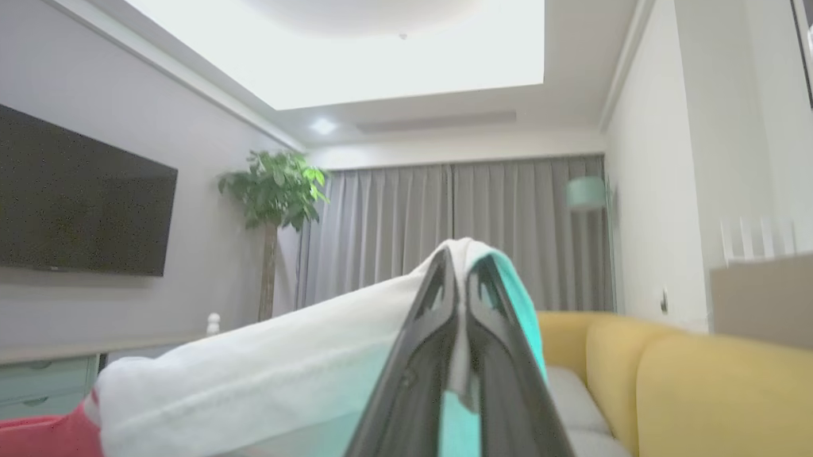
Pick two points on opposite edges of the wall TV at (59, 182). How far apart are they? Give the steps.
Physical size ≈ 69.6 cm
Edge pixels: (53, 269), (63, 128)
Apparent size = sqrt((63 - 53)^2 + (269 - 128)^2) = 141 px
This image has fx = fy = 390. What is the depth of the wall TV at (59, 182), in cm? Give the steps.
Depth = focal length * physical size / apparent size = 390 * 69.6 / 141 = 192.5 cm
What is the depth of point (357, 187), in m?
3.90
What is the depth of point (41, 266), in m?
1.75
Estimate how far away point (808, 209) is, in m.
1.23
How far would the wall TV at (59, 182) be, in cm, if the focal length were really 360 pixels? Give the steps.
Depth = focal length * physical size / apparent size = 360 * 69.6 / 141 = 177.7 cm
